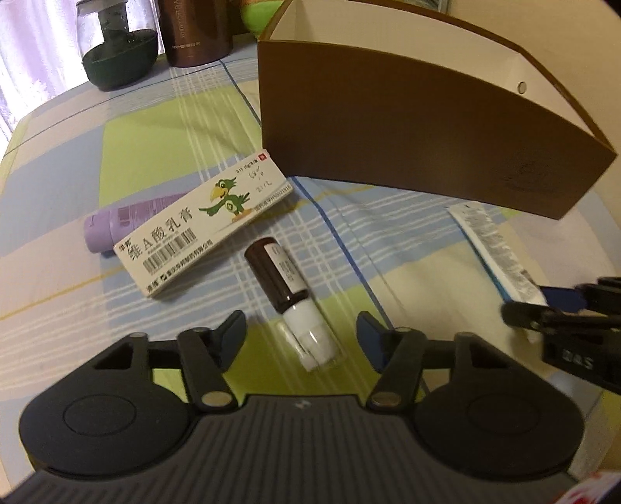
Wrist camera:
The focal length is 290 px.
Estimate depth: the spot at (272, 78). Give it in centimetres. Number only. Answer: 16.0
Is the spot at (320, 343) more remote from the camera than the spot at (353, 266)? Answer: no
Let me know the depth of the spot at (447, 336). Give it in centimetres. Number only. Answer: 17.7
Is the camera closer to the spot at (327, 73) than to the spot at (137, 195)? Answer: yes
